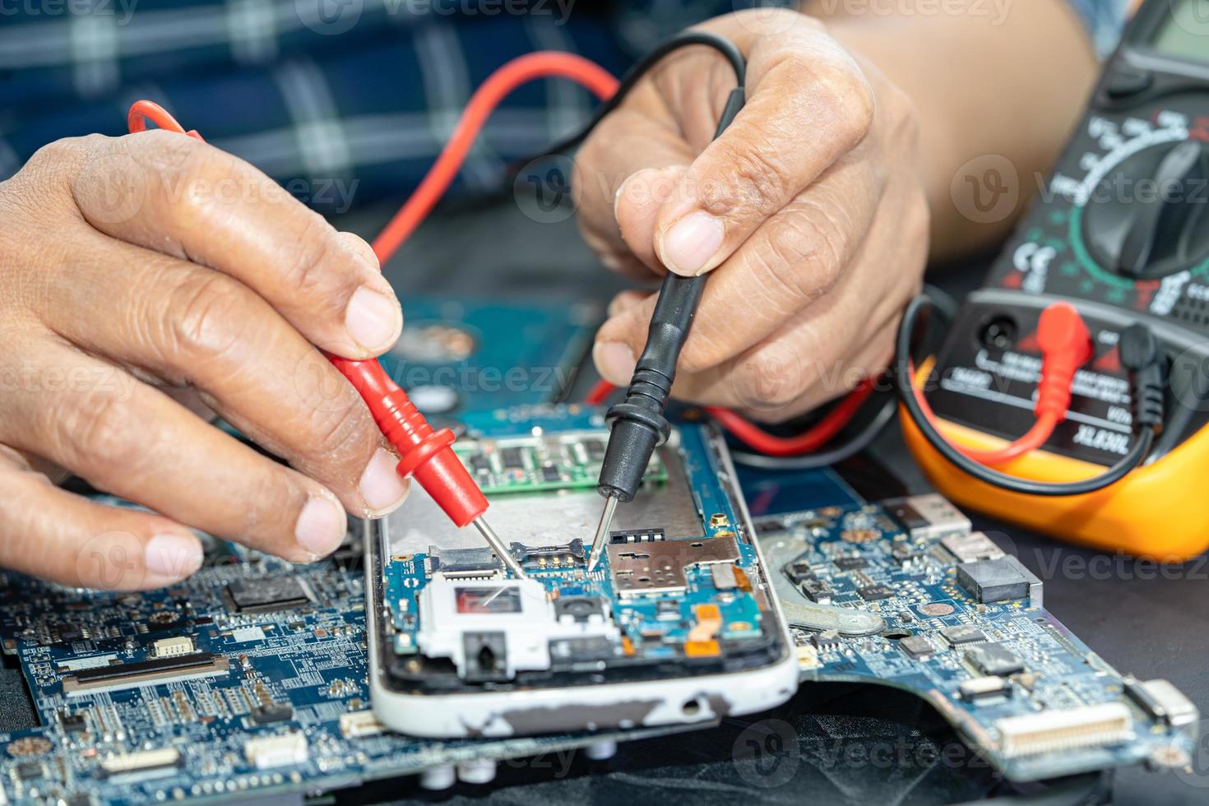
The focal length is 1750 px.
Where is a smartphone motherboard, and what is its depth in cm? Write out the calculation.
Location: (572, 615)
Edge pixels: (376, 597), (764, 582)
Apparent span = sqrt((764 - 376)^2 + (597 - 582)^2) = 388 px
Physical span ≈ 6.6 cm
Depth = focal length * physical span / apparent span = 1750 * 6.6 / 388 = 29.8 cm
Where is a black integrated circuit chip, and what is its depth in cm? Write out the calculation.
Location: (267, 595)
Edge pixels: (228, 595), (308, 594)
Apparent span = sqrt((308 - 228)^2 + (595 - 594)^2) = 80 px
Physical span ≈ 1.5 cm
Depth = focal length * physical span / apparent span = 1750 * 1.5 / 80 = 32.8 cm
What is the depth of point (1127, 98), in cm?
39.4
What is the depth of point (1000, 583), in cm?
31.8
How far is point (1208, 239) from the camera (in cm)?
36.6
